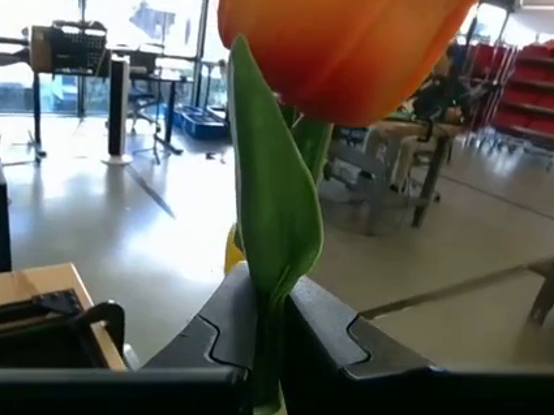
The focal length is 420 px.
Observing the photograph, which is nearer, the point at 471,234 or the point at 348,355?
the point at 348,355

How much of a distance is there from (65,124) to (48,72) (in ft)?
3.216

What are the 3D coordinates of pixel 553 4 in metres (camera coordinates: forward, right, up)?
(5.272, 3.175, 2.353)

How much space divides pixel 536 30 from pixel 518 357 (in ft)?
15.611

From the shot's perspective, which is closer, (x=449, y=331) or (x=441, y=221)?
(x=449, y=331)

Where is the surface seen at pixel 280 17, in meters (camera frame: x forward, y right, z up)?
(0.088, 0.001, 0.039)

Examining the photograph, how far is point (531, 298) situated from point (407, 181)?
1.219 meters

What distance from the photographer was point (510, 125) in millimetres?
5727

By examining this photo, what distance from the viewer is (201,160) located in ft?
13.592

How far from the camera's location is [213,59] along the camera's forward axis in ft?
15.147

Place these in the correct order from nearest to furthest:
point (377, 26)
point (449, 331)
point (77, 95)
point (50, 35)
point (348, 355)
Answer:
1. point (348, 355)
2. point (377, 26)
3. point (449, 331)
4. point (50, 35)
5. point (77, 95)

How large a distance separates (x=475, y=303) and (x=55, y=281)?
240.6 cm

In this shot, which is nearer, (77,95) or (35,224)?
(35,224)

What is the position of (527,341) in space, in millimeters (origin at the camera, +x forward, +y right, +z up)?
(2254, 1246, -675)

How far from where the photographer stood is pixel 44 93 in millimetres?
3936

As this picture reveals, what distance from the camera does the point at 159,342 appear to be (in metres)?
1.746

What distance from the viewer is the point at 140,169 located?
3.643 meters

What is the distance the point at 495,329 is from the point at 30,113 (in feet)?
13.504

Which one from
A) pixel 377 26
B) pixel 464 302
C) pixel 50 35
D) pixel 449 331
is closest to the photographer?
pixel 377 26

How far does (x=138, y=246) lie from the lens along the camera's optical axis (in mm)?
2442

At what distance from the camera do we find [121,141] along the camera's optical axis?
3670mm

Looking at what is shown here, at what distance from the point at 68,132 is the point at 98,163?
2.427 ft

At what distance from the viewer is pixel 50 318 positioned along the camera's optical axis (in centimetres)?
53.8
